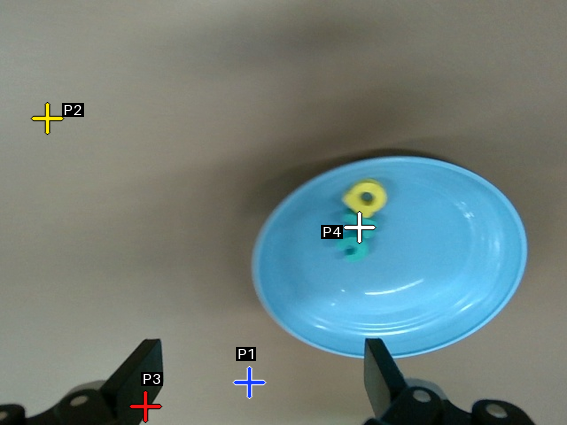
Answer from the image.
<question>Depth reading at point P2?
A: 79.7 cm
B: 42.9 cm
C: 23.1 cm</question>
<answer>C</answer>
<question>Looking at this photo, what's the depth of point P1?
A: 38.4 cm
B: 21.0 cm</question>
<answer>A</answer>
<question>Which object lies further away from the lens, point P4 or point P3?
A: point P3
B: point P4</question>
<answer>B</answer>
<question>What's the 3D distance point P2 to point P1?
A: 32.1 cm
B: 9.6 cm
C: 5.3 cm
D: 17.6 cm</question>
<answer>A</answer>
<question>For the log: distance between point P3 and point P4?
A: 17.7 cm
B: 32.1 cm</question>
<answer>A</answer>
